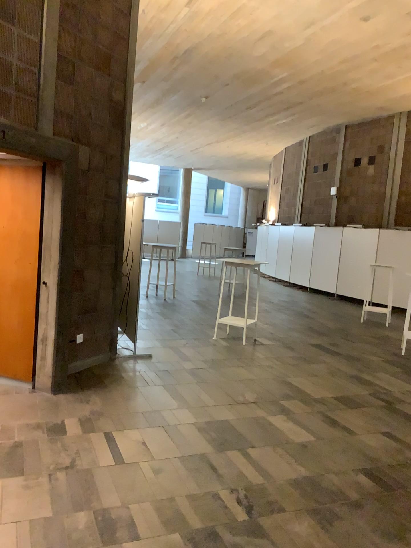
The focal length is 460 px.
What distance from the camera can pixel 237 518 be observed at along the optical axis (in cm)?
253

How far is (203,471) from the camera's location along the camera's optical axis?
2973mm

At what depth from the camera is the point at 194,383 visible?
4.64m

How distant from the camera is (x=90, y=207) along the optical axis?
4.77m

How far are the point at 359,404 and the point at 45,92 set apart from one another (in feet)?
13.5

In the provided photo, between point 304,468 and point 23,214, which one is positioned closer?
point 304,468

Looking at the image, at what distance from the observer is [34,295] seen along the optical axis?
4191mm

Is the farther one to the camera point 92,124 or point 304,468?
point 92,124

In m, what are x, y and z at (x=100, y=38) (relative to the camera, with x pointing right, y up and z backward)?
(-1.05, 2.31, -4.61)

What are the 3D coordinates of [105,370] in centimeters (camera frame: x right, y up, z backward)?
(-106, -109, -488)

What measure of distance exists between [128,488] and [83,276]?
2543mm

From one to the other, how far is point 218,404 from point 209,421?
396mm

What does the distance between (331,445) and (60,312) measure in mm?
2564

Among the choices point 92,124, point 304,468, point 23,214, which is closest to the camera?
point 304,468

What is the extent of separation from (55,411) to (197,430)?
1.17 metres

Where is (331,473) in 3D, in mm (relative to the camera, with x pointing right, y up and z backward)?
(855, -1380, -3080)

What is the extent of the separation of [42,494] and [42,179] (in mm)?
2604

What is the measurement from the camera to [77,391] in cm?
420

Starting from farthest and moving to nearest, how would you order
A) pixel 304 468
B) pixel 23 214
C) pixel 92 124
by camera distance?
pixel 92 124
pixel 23 214
pixel 304 468

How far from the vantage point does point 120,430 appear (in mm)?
3469

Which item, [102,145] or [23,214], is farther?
[102,145]

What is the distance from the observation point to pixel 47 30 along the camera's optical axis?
13.1 feet

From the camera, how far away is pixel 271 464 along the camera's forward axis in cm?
313
